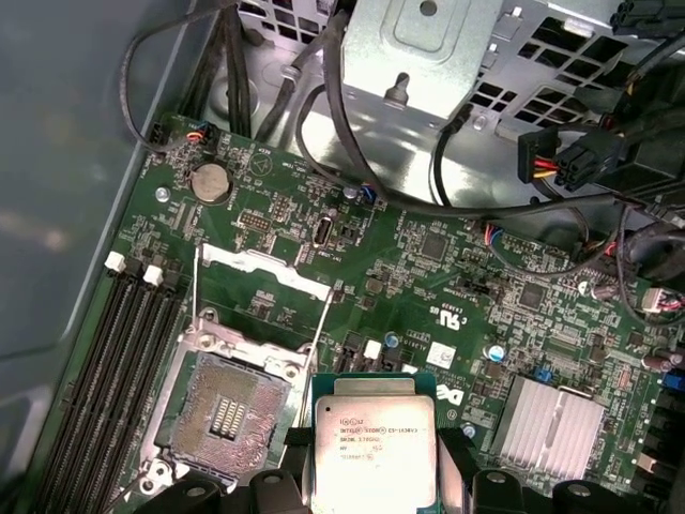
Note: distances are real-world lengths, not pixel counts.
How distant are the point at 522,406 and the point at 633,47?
0.16 m

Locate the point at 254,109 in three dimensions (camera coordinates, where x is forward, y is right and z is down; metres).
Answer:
(0.248, -0.051, -0.090)

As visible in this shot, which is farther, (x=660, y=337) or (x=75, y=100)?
(x=660, y=337)

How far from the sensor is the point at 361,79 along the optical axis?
0.15m

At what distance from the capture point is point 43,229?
17.6cm

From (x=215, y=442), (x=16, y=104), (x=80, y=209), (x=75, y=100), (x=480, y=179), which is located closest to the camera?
(x=16, y=104)

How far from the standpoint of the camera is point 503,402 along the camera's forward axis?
22.4 cm

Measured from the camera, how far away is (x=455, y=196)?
242mm

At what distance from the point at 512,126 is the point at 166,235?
0.20 m

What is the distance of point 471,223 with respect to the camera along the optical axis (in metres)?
0.23

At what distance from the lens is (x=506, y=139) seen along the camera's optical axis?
0.25 metres

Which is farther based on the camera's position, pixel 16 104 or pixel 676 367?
pixel 676 367

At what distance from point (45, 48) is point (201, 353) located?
0.15 m

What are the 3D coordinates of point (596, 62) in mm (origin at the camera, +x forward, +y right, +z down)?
(171, 104, -82)

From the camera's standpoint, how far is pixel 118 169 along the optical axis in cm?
21.3

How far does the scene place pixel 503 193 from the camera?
0.795 feet

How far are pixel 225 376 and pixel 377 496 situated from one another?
0.350 feet

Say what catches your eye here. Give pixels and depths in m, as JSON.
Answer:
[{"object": "green circuit board", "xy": [429, 258], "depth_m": 0.227}, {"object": "cpu cover", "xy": [264, 267], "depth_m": 0.226}, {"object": "finned silver heat sink", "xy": [551, 423], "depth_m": 0.215}]
